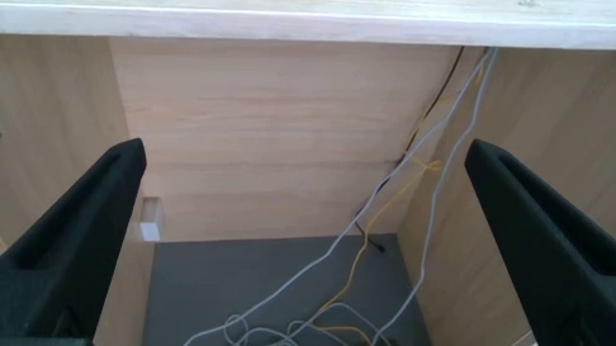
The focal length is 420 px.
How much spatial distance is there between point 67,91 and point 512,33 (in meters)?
0.57

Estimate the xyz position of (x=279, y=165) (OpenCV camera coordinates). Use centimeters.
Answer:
(-7.4, -2.0, 110.5)

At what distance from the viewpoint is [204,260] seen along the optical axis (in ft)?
4.12

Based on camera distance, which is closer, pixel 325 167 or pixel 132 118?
pixel 132 118

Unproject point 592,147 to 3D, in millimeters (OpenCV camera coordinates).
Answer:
(441, -40, 704)

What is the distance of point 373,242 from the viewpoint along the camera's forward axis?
1361 millimetres

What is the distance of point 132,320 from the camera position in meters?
0.98

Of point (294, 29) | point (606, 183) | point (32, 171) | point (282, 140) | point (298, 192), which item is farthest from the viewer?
point (298, 192)

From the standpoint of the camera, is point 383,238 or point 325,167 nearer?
point 325,167

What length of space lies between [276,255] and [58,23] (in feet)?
3.63

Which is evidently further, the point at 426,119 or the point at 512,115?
the point at 426,119

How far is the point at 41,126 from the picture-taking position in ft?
1.68

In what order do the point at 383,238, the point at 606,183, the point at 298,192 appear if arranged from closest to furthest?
the point at 606,183 < the point at 298,192 < the point at 383,238

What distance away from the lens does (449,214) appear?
43.12 inches

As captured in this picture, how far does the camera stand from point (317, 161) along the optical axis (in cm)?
111.7

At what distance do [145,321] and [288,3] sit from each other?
105.9cm

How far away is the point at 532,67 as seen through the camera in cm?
81.4

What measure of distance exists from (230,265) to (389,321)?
1.555 feet

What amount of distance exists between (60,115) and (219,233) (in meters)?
0.76

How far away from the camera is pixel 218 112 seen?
954 millimetres

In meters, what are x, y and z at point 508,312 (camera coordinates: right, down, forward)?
(0.400, 0.279, 0.899)

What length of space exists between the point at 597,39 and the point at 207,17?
258 millimetres

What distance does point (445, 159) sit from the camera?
109.5 centimetres
